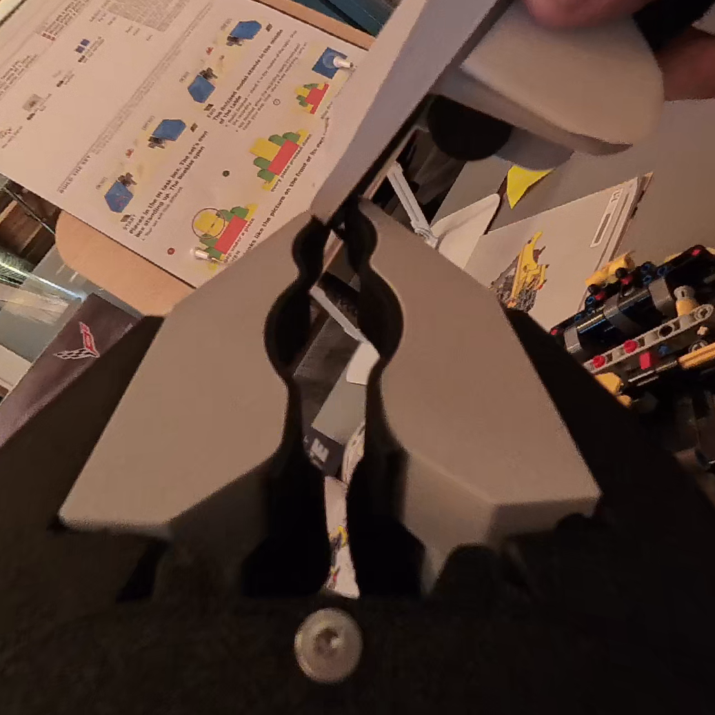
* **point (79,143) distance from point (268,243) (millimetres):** 491
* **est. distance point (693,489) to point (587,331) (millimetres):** 212
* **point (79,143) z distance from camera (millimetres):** 494
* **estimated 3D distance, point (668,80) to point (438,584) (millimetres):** 139
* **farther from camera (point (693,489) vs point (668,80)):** point (668,80)
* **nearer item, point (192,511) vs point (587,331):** point (192,511)
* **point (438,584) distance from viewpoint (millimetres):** 63
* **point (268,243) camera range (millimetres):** 112
